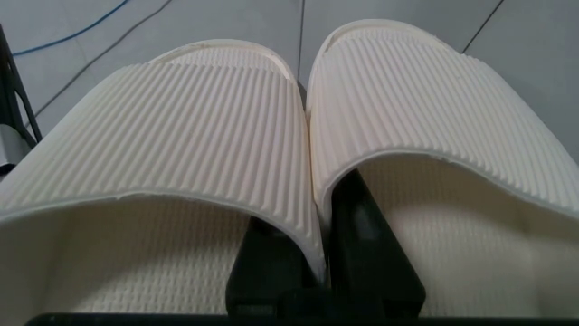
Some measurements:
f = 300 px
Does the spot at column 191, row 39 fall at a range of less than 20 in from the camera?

No

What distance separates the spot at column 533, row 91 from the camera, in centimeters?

35.2 cm, roughly.

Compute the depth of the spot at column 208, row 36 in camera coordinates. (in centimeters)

Depth: 82.1 cm.

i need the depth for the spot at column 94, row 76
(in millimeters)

Looks like 796 mm.

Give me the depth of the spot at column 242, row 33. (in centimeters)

Close to 81.8 cm.

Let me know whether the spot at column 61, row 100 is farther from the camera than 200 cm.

No

